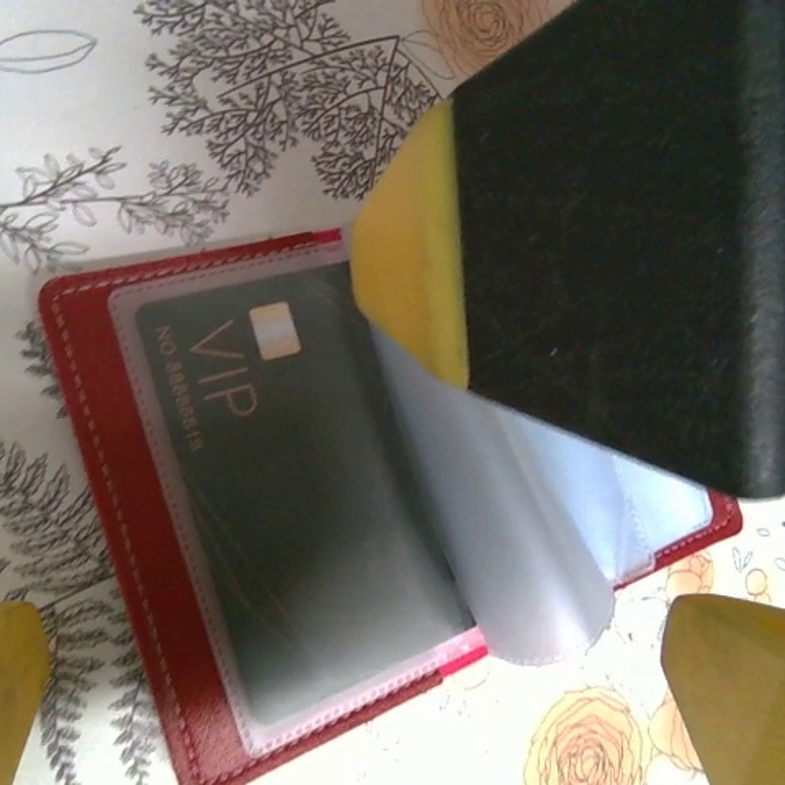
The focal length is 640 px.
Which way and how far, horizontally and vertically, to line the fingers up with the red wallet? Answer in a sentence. 0.029 meters to the left and 0.048 meters down should do it.
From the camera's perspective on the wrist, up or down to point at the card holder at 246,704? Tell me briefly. Down, toward the card holder at 246,704.
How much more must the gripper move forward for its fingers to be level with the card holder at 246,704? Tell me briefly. 0.019 meters along the approach axis.
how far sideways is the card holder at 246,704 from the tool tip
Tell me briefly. From here, 0.022 meters to the left.
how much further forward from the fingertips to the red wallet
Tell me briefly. 0.013 meters in the pointing direction.
